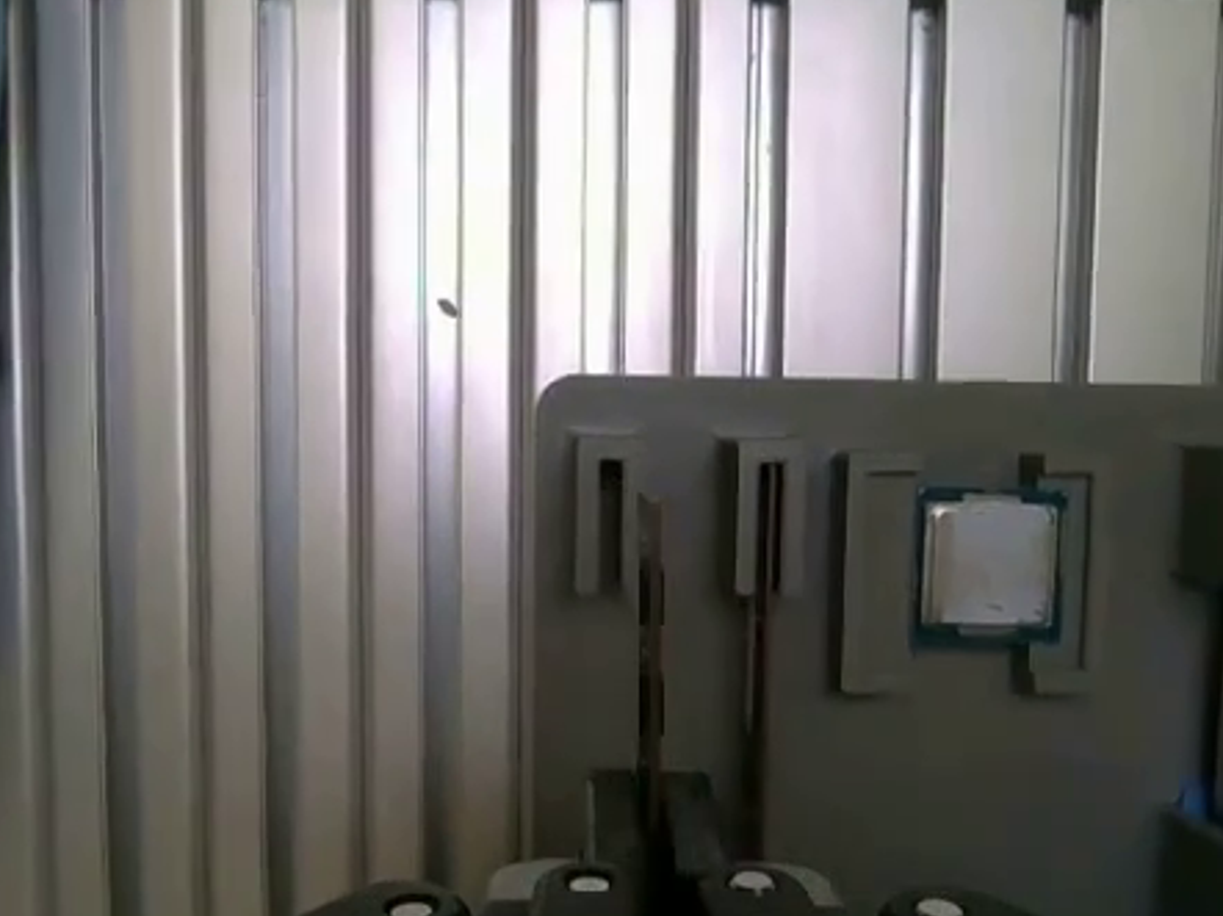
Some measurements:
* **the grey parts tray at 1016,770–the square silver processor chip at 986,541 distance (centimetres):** 6.3
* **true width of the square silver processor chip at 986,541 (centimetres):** 3.2
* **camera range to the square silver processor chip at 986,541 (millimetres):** 259
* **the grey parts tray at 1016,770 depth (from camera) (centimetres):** 27.5
